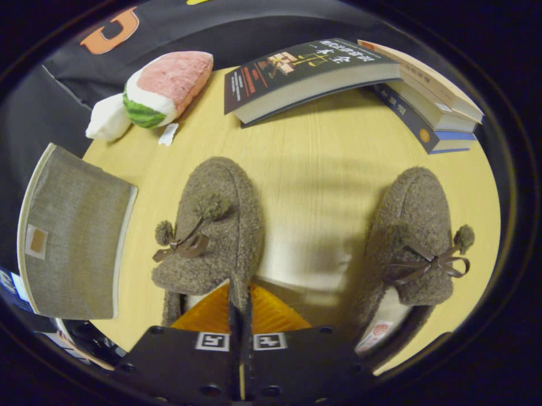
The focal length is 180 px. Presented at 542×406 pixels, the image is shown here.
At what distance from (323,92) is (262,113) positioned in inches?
3.58

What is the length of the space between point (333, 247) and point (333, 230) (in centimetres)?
1.9

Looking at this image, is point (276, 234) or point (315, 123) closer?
point (276, 234)

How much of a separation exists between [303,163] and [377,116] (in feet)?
0.560

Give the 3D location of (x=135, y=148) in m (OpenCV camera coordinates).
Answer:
(-0.283, -0.138, 0.290)

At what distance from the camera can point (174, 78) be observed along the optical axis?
21.0cm

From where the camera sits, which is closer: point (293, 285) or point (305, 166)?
point (293, 285)

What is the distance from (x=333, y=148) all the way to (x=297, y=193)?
0.278 feet

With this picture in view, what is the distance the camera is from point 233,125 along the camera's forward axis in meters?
0.252

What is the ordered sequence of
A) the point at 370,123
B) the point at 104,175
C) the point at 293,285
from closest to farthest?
the point at 293,285 → the point at 104,175 → the point at 370,123

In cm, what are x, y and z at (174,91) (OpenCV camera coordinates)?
(-15.3, -22.1, 21.7)

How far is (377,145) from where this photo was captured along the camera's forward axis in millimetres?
199

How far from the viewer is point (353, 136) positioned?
0.687ft

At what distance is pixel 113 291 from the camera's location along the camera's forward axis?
0.169 metres

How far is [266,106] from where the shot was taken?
210mm

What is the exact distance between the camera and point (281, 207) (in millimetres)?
186

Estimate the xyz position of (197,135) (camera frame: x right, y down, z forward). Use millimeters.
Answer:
(-115, -127, 259)

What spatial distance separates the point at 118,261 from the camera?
19.2 cm

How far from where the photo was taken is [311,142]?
215mm

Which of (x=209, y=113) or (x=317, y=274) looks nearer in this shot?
(x=317, y=274)

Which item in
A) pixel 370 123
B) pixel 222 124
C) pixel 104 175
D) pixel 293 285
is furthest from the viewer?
pixel 222 124

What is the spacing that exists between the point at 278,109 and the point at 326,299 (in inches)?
10.22

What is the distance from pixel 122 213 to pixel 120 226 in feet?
0.079
